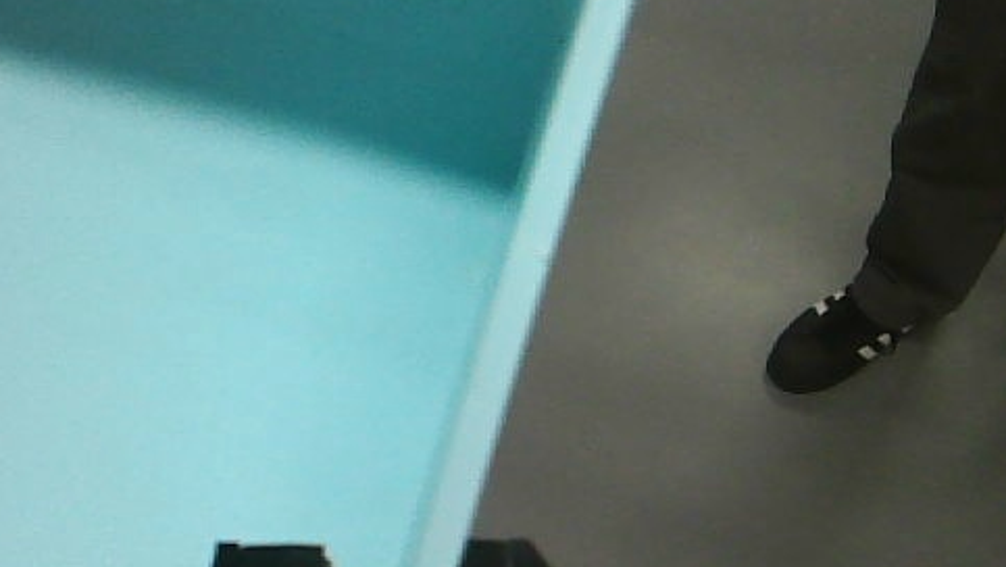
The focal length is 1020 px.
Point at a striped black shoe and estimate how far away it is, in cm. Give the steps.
Location: (832, 340)
Edges: (813, 307), (852, 374)
Apparent span = sqrt((852 - 813)**2 + (374 - 307)**2) = 78 px
Real span ~ 9.4 cm
Depth = focal length * real span / apparent span = 1020 * 9.4 / 78 = 122.9 cm
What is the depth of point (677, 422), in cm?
127.1
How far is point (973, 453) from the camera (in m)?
1.27
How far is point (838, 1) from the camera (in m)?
1.43
